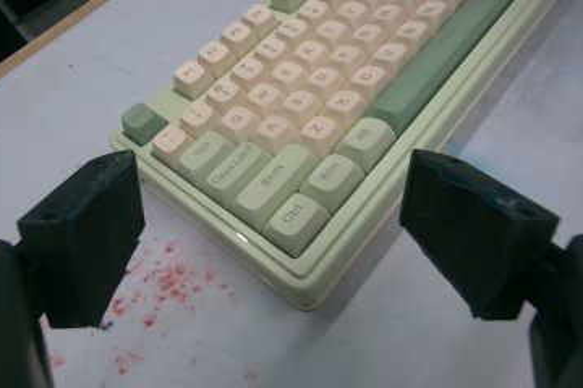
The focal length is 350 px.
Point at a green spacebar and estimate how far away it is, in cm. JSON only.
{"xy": [400, 102], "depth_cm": 15.2}
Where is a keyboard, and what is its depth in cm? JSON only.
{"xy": [334, 84], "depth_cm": 16.9}
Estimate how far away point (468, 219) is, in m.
0.079
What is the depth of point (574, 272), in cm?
6.2
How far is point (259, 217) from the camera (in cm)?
14.0
